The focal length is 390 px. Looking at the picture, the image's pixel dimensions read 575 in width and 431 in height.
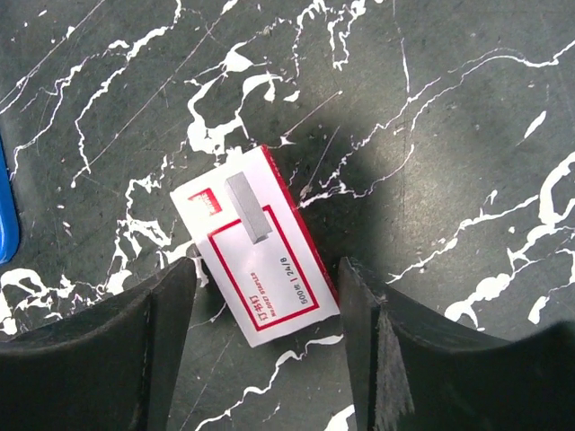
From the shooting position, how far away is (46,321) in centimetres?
17.4

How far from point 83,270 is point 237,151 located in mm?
86

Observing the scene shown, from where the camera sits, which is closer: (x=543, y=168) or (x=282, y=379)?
(x=543, y=168)

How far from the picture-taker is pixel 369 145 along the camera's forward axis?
143 mm

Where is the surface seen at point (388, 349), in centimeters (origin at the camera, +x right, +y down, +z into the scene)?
(2.0, 2.7, 7.7)

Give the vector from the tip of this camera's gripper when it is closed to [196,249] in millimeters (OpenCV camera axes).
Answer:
(-28, -5, 10)

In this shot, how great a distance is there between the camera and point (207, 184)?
14.2 centimetres

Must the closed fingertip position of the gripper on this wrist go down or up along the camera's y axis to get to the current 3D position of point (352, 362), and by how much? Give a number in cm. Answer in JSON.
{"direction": "down", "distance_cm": 2.4}

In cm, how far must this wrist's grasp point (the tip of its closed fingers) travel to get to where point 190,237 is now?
3.3

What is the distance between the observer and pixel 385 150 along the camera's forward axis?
0.469 ft

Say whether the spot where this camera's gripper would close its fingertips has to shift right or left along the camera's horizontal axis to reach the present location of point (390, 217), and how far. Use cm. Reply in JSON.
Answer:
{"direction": "right", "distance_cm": 4.8}

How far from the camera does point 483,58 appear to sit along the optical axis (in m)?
0.134

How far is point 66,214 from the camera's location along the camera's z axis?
16.2 centimetres

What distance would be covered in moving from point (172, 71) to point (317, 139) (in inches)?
2.39

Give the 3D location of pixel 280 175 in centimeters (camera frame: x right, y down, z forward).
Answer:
(-0.3, -1.5, 14.9)

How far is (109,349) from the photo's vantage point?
2.92 inches

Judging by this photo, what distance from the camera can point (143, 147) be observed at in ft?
0.503

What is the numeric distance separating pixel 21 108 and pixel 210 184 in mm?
87

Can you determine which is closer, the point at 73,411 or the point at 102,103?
the point at 73,411

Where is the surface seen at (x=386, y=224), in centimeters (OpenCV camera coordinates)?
(3.8, 0.3, 14.8)

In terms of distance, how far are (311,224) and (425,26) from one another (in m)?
0.080

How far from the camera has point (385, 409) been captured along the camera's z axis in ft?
0.257

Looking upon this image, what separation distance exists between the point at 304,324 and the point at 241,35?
0.110m

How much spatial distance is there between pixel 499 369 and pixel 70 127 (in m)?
0.166

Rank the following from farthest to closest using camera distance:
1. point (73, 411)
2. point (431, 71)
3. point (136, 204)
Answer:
point (136, 204) > point (431, 71) > point (73, 411)

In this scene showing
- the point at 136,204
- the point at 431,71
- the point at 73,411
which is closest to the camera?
the point at 73,411
